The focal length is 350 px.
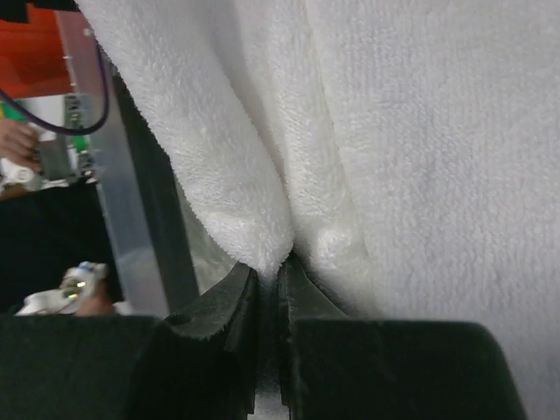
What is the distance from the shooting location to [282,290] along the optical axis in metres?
0.098

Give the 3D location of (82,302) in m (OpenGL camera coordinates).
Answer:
(-0.494, -0.232, -0.883)

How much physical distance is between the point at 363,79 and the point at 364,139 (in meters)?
0.017

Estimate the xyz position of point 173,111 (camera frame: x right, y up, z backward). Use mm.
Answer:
(-36, 33, -120)

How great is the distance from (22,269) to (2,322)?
1.060 metres

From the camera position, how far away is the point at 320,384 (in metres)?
0.030

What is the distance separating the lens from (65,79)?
40.14 inches

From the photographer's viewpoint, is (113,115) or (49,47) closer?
(113,115)

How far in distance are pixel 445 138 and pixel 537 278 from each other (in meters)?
0.038

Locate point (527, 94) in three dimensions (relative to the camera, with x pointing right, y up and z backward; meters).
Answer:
(0.051, 0.024, -0.072)

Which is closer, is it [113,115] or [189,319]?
[189,319]

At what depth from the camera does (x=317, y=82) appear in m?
0.114

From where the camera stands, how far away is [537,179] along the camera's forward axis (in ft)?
0.241

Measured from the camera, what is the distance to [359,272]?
113mm

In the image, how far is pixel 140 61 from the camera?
0.118 m

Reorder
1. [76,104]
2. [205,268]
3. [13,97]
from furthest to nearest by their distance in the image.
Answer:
[13,97] > [76,104] > [205,268]

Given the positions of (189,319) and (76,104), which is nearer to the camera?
(189,319)

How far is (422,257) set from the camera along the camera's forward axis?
0.096 meters

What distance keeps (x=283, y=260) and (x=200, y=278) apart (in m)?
0.197

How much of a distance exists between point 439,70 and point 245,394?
87 mm

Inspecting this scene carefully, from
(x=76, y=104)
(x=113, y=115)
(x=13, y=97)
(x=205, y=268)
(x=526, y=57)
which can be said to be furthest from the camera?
(x=13, y=97)

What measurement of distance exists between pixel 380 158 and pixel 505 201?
0.033 metres

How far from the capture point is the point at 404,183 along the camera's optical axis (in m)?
0.096
